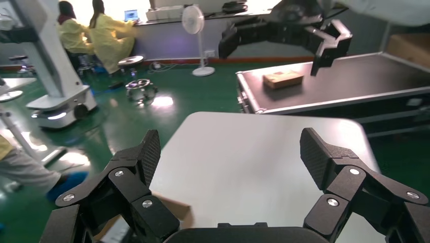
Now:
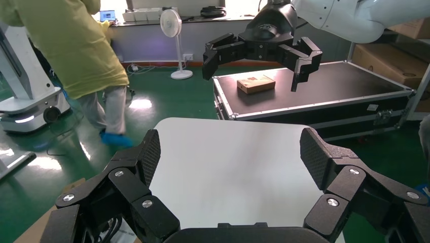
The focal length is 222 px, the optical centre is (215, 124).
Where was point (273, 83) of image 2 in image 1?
[301, 77]
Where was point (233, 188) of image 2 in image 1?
[269, 184]
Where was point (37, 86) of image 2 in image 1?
[67, 84]
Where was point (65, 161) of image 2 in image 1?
[93, 156]
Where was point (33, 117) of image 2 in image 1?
[64, 114]
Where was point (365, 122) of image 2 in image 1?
[404, 118]
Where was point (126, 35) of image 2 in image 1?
[149, 33]
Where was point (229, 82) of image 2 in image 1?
[255, 77]
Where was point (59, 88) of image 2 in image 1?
[87, 87]
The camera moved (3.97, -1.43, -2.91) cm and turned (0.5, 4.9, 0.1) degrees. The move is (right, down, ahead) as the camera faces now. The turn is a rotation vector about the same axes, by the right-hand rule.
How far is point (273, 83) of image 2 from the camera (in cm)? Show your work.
Same point in image 1: (301, 77)
Lens distortion: small
Corrected for the turn = (301, 77) rotated by (-0.5, -4.9, -0.1) degrees = (280, 80)
Shift in x = 280 − 273 = 7 px, too small to triangulate
Depth by eye ≈ 156.7 cm
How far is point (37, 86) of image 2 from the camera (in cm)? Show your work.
Same point in image 1: (67, 84)
Lens distortion: small
Corrected for the turn = (67, 84) rotated by (-0.5, -4.9, -0.1) degrees = (38, 84)
Shift in y = 84 − 86 = -2 px, too small to triangulate
Depth by eye ≈ 216.7 cm
